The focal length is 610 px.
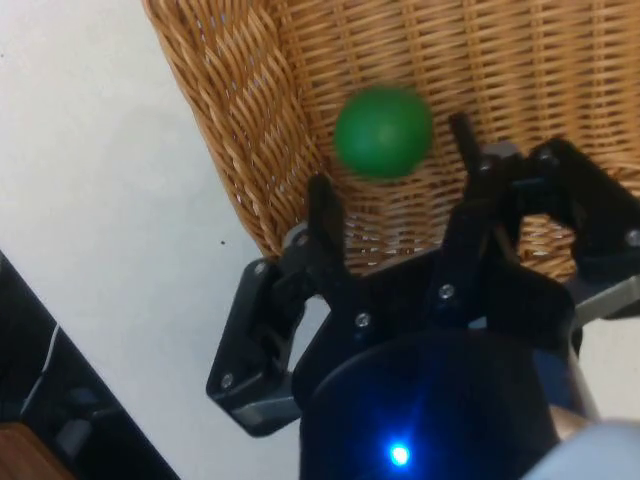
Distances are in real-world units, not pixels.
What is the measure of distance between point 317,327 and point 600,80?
8.98 inches

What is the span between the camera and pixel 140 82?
0.327m

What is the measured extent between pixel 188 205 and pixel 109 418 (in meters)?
1.437

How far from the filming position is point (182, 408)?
0.499 m

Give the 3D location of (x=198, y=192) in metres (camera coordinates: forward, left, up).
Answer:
(0.363, 0.074, 0.035)

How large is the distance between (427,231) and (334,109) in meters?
0.078

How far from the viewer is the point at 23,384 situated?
153.7 centimetres

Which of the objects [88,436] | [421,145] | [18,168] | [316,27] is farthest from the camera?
[88,436]

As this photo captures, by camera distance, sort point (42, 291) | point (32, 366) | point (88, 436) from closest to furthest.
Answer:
point (42, 291) < point (32, 366) < point (88, 436)

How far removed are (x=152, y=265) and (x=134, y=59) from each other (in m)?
0.141

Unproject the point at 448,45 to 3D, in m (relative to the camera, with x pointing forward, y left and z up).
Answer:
(0.270, -0.056, 0.091)

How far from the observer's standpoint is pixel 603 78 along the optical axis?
26.3 cm

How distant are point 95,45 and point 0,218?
0.158 metres

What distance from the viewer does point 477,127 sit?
287 millimetres

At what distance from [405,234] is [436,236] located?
0.63 inches

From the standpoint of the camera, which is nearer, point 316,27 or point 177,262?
point 316,27

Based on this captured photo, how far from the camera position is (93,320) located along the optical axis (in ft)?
1.490

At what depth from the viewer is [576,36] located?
0.258 m

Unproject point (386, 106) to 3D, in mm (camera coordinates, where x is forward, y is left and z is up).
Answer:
(250, -27, 59)

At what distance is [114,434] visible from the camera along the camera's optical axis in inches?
65.78

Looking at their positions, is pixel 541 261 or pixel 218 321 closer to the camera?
pixel 541 261

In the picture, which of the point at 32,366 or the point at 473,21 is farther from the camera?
the point at 32,366

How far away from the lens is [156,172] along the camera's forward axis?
36.1 cm
